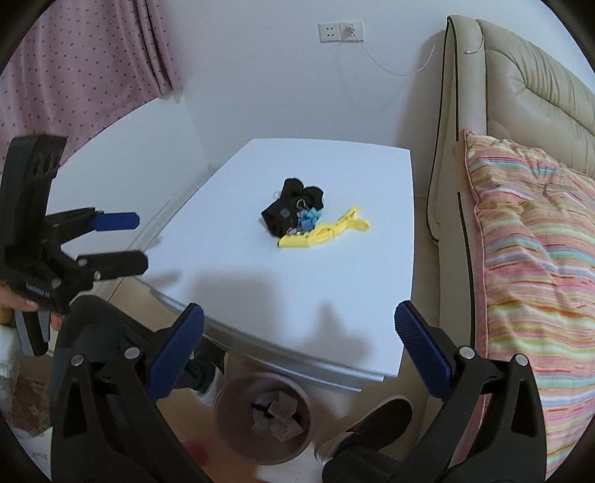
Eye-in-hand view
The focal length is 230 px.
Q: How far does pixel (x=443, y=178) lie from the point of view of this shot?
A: roughly 68.2 cm
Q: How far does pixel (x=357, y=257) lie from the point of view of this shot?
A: roughly 23.6 cm
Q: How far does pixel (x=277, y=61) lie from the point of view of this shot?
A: roughly 74.9 cm
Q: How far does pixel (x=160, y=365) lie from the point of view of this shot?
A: roughly 6.1 cm
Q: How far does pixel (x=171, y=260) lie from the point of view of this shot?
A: roughly 26.8 cm
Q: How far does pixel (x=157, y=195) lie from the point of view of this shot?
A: roughly 106.2 cm
